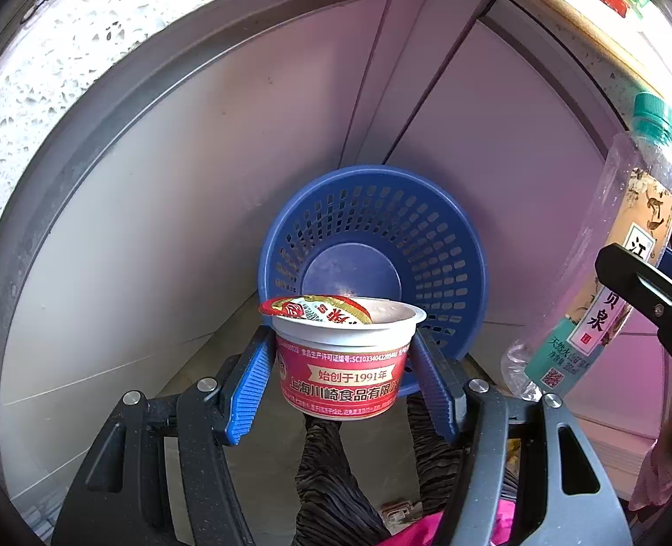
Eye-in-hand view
The blue plastic basket at (454,250) sits 0.320m from the camera.
The distance of the blue plastic basket at (454,250) from the red-and-white yogurt cup at (343,359) is about 0.278m.
From the viewpoint of this photo, the red-and-white yogurt cup at (343,359) is 0.091m away.
From the look of it, the point at (219,380) is 0.074m from the camera.
In this image, the depth of the point at (432,72) is roughly 0.193m.
